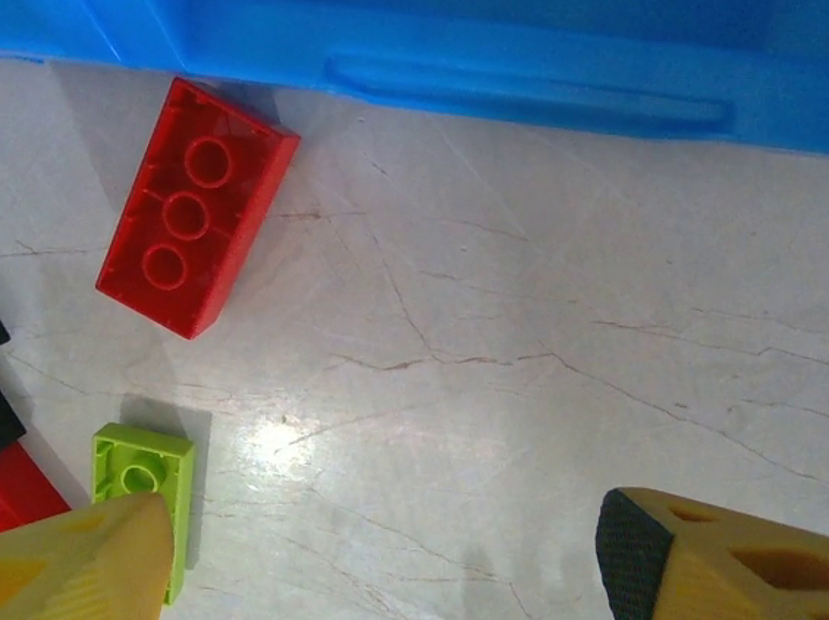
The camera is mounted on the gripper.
Query: Identify which of the lime-green lego at pixel x=137, y=460 and the blue plastic tray at pixel x=652, y=79 is closer to the gripper's fingertips.
Result: the blue plastic tray
Query: For the blue plastic tray at pixel x=652, y=79 to end up at the red lego at pixel x=214, y=163, does it shift right or left?
Result: left
Query: The red lego at pixel x=214, y=163 stays put while the blue plastic tray at pixel x=652, y=79 is moved to it. Is that move closer to the camera or farther from the camera?
Result: farther
Query: Which direction in the image, down or up, should the lime-green lego at pixel x=137, y=460 be moved toward the red lego at pixel x=214, y=163?
Result: up
